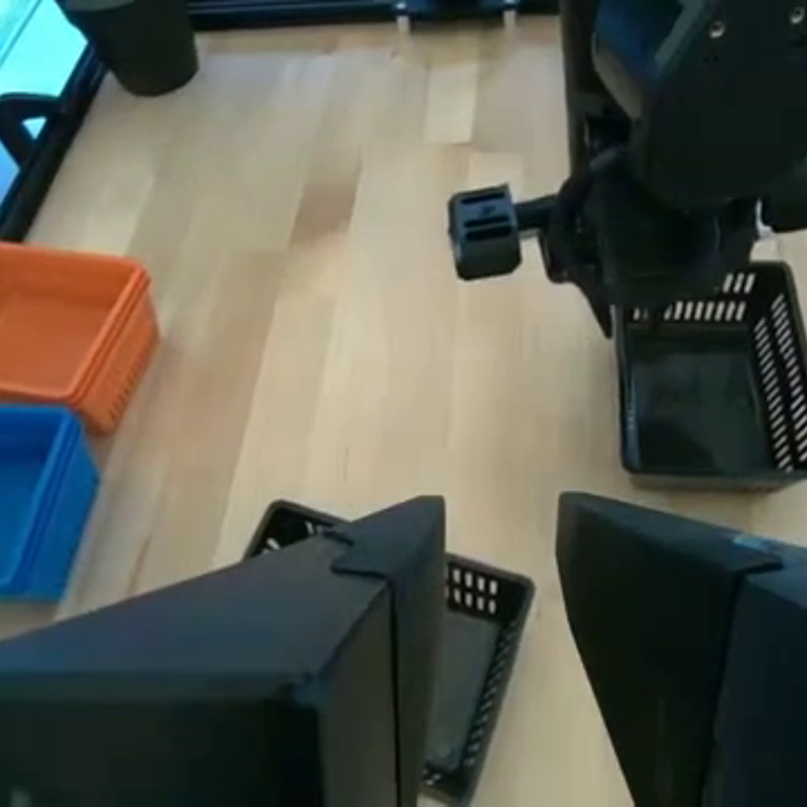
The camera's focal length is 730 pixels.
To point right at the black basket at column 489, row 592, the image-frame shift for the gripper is down.
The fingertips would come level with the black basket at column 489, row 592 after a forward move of 0.243 m.
